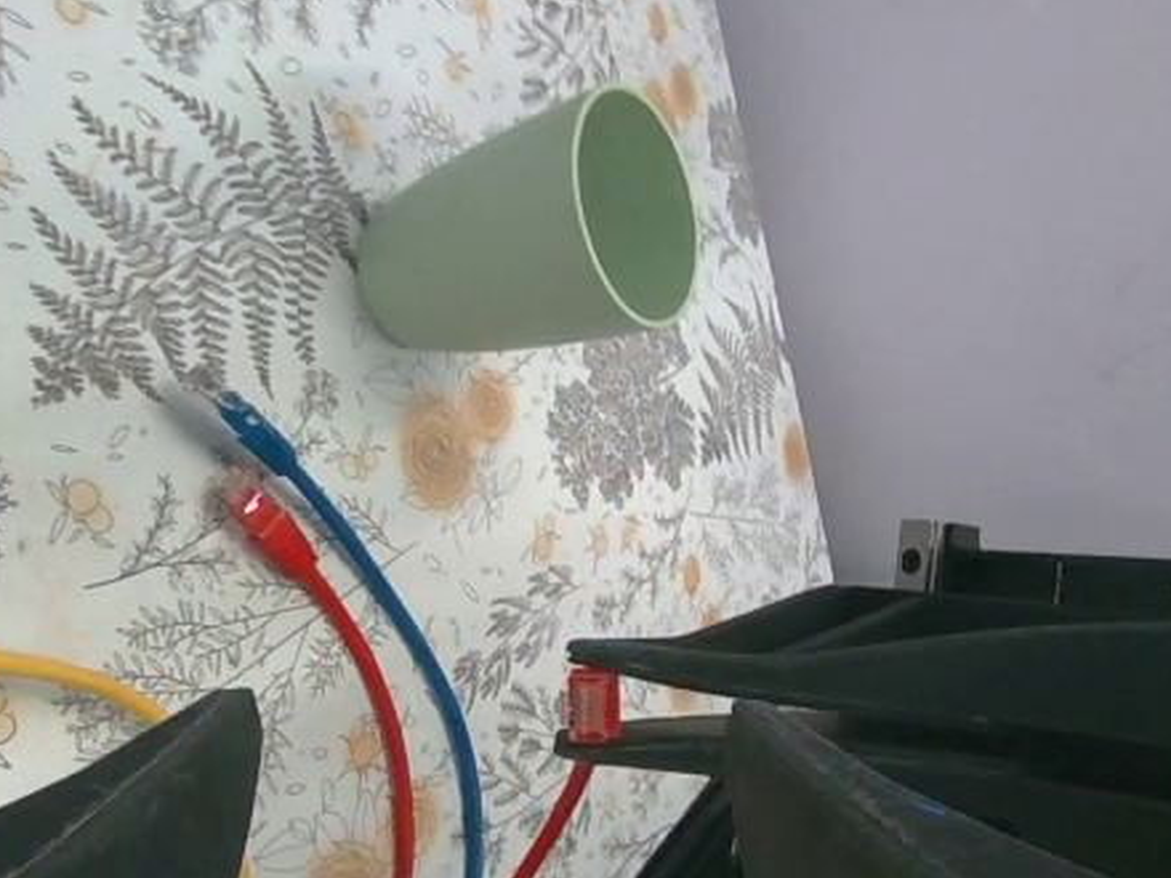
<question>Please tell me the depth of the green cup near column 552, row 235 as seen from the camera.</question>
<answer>31.1 centimetres</answer>
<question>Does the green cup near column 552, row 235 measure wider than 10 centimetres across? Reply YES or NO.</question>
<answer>NO</answer>
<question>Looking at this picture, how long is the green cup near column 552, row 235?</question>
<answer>11.8 centimetres</answer>
